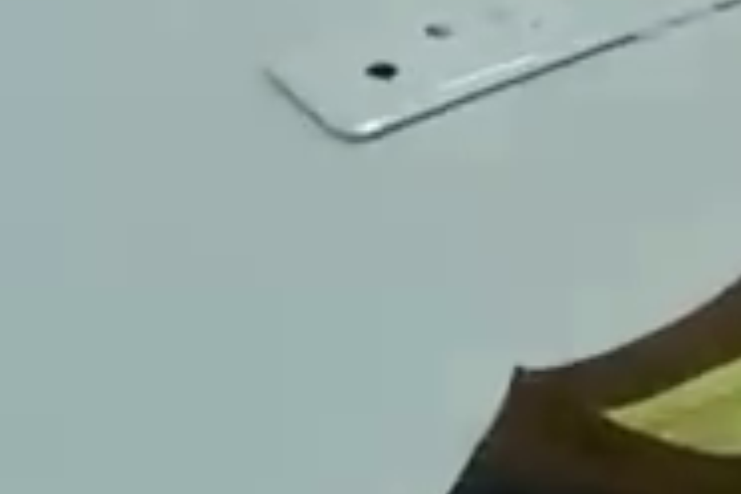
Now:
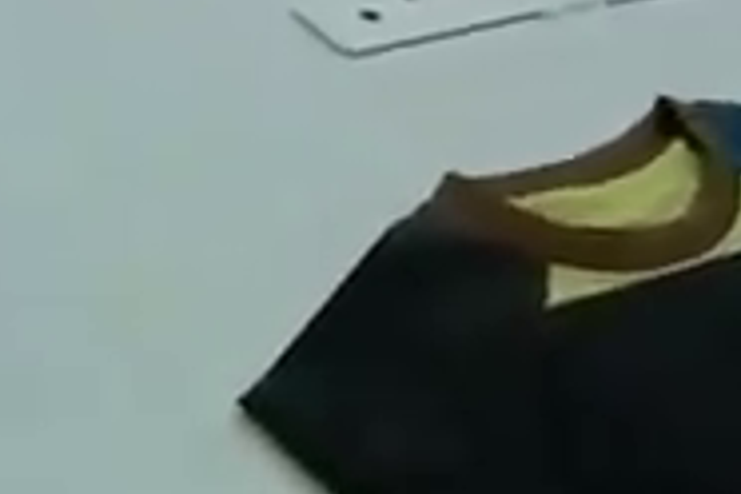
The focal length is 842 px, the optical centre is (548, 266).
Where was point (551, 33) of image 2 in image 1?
[644, 69]
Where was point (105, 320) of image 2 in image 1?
out of view
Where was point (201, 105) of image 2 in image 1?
[125, 262]
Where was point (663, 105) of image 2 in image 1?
out of view
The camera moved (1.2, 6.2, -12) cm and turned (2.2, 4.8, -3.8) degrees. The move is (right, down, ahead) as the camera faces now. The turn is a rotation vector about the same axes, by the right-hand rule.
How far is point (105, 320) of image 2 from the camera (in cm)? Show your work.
In image 1: out of view, so can't triangulate
Depth ≈ 21.8 cm
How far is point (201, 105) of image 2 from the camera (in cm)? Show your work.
In image 1: (125, 262)
Lens distortion: too large to triangulate
Depth ≈ 30.7 cm
